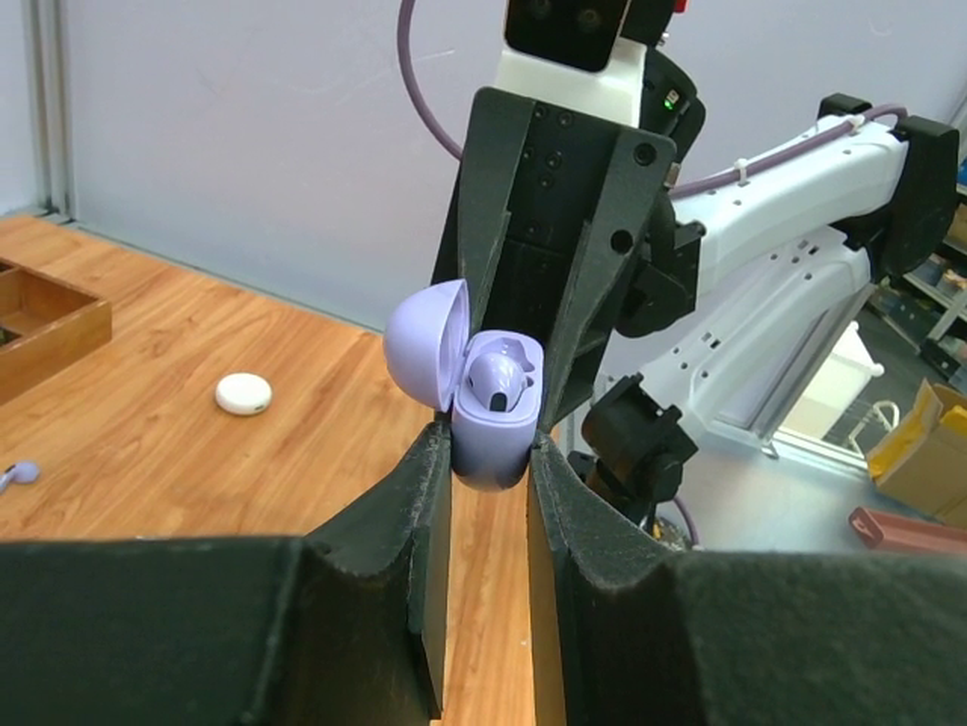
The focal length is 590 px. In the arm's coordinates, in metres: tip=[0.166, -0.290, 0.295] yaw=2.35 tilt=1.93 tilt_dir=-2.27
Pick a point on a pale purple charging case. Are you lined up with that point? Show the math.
Pale purple charging case: at (428, 351)
Going straight down, the gripper lands at: (489, 441)
Offset right in the image ≈ -0.021 m
Offset up in the image ≈ -0.003 m
Image right, in the arm's axes = (cos(yaw), sin(yaw)) = (cos(2.35), sin(2.35)) = (-0.703, 0.711)
Image up, in the arm's axes = (-sin(yaw), cos(yaw)) = (-0.711, -0.703)
Move = offset right · image right + offset up · image up = -0.021 · (-0.703, 0.711) + (-0.003) · (-0.711, -0.703) = (0.017, -0.013) m
Target = tip + move = (0.166, -0.290) + (0.017, -0.013) = (0.183, -0.303) m
Distance to move = √(0.017² + (-0.013)²) = 0.021 m
Lined up (within 0.02 m)? 0.021 ≥ 0.02, so no
